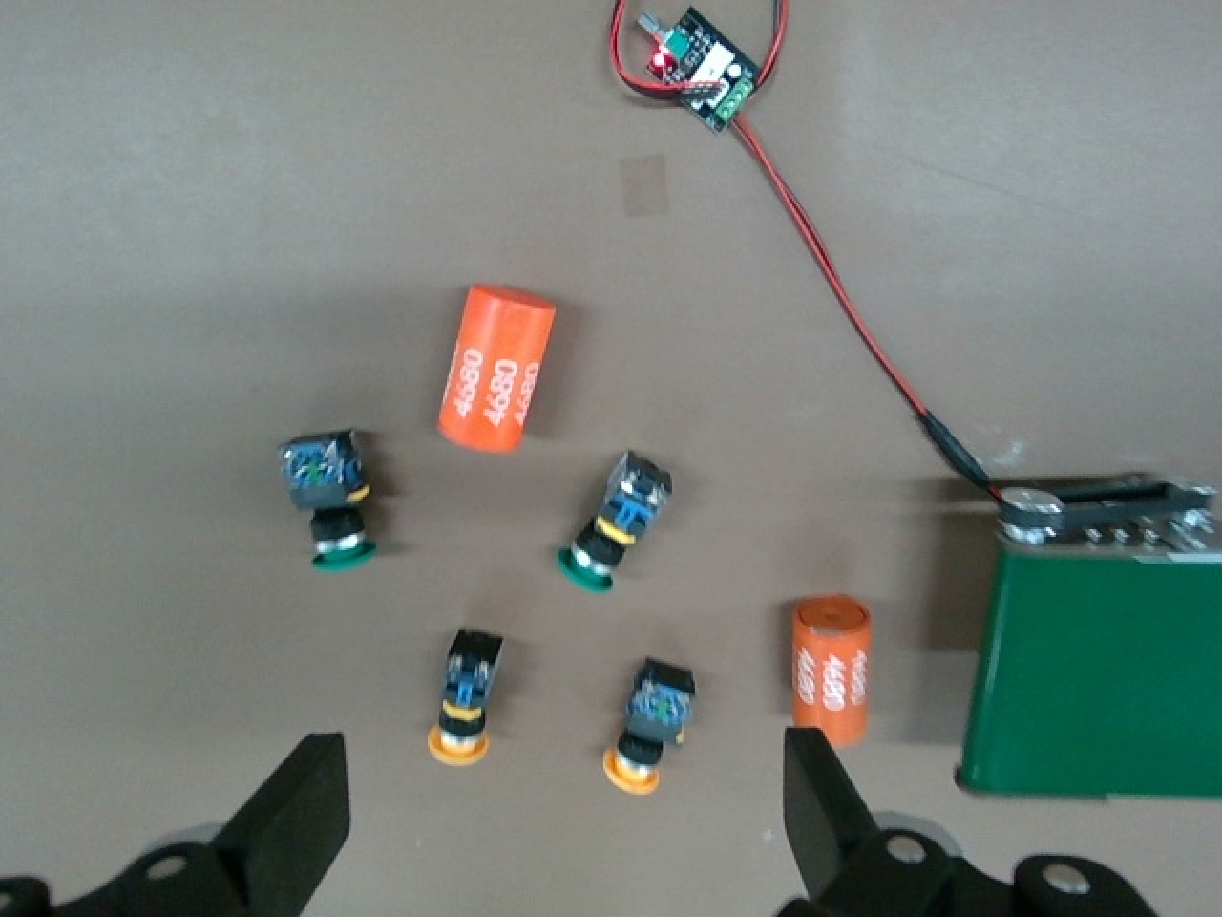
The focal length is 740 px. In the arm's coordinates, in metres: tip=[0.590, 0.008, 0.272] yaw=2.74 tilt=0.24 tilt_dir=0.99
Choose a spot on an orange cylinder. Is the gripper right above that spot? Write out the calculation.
Orange cylinder: at (506, 323)
Where the gripper would land: (618, 417)
Gap right in the image ≈ -0.054 m
Gap up in the image ≈ 0.061 m
Image right, in the arm's axes = (cos(yaw), sin(yaw)) = (cos(2.74), sin(2.74)) = (-0.920, 0.391)
Image up, in the arm's axes = (-sin(yaw), cos(yaw)) = (-0.391, -0.920)
Move = gap right × image right + gap up × image up = -0.054 × (-0.920, 0.391) + 0.061 × (-0.391, -0.920) = (0.026, -0.077) m
New position = tip + move = (0.590, 0.008) + (0.026, -0.077) = (0.616, -0.069) m
Distance to move = √(0.026² + (-0.077)²) = 0.081 m
Lined up (within 0.02 m)? 0.081 ≥ 0.02, so no
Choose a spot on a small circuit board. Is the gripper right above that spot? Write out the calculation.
Small circuit board: at (694, 52)
Where the gripper would land: (618, 417)
Gap right in the image ≈ 0.042 m
Gap up in the image ≈ 0.187 m
Image right, in the arm's axes = (cos(yaw), sin(yaw)) = (cos(2.74), sin(2.74)) = (-0.920, 0.391)
Image up, in the arm's axes = (-sin(yaw), cos(yaw)) = (-0.391, -0.920)
Move = gap right × image right + gap up × image up = 0.042 × (-0.920, 0.391) + 0.187 × (-0.391, -0.920) = (-0.112, -0.156) m
New position = tip + move = (0.590, 0.008) + (-0.112, -0.156) = (0.478, -0.148) m
Distance to move = √((-0.112)² + (-0.156)²) = 0.192 m
Lined up (within 0.02 m)? 0.192 ≥ 0.02, so no
